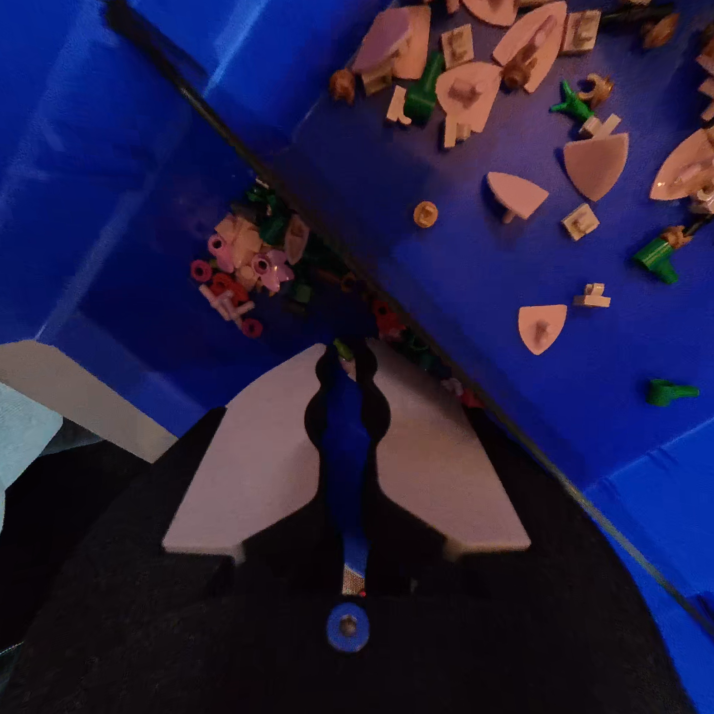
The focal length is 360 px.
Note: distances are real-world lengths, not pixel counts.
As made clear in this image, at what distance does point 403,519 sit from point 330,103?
0.391 feet

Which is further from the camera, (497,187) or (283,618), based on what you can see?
(497,187)

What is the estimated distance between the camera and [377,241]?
129mm

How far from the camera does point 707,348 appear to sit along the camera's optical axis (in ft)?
0.441

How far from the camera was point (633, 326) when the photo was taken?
0.438 ft

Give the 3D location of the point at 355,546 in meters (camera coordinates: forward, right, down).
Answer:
(0.113, -0.001, 0.061)

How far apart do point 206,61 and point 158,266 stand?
0.061 meters

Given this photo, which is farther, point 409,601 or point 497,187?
point 497,187

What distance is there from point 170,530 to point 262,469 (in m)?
0.020

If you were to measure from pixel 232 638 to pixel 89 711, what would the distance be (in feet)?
0.053

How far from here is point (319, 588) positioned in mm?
97

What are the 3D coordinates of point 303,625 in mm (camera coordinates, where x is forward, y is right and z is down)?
(47, -7, 36)

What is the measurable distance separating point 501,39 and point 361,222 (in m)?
0.061

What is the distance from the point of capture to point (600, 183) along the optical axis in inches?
4.47

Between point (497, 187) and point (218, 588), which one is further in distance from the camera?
point (497, 187)

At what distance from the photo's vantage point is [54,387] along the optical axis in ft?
0.529

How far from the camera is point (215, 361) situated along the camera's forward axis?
4.79 inches

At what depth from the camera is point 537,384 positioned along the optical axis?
14.5 centimetres

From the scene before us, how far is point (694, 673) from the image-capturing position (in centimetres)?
10.3

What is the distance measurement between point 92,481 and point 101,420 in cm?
21.8

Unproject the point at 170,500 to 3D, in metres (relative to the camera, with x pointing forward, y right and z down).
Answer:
(0.068, -0.036, 0.028)
